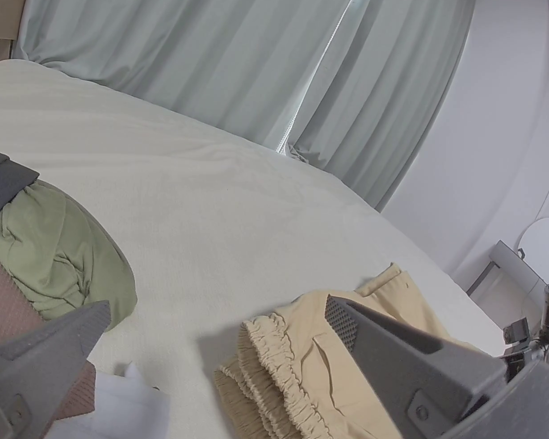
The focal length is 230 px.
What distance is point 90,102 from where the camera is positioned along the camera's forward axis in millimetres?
456

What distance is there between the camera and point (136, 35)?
0.629m

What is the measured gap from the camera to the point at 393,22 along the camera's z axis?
111.2 centimetres

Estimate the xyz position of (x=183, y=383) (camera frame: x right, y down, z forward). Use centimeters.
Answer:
(-5.7, 12.1, 14.2)

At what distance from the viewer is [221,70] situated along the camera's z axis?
0.919 metres

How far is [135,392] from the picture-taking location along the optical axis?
10.4 centimetres

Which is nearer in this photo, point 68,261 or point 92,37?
point 68,261

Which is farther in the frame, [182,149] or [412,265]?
[412,265]

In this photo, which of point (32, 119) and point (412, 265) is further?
point (412, 265)

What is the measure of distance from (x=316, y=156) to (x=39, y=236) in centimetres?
153.5

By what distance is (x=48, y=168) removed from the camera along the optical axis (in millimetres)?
194

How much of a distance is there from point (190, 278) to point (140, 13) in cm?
103.6

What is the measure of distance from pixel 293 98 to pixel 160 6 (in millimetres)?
804

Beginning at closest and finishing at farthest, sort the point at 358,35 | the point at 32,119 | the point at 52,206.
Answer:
the point at 52,206 < the point at 32,119 < the point at 358,35

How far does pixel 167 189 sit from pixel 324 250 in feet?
1.029

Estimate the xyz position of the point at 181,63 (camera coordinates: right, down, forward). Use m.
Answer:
(-0.382, -0.689, 0.816)

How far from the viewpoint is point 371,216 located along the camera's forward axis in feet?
3.544

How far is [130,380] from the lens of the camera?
4.24 inches

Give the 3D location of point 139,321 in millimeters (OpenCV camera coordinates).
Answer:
(-101, 85, 157)

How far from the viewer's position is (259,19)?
2.745 ft

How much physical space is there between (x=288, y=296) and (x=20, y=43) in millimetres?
1219

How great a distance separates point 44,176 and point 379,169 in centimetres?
202.5

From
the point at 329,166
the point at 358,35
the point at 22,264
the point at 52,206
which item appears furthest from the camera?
the point at 329,166
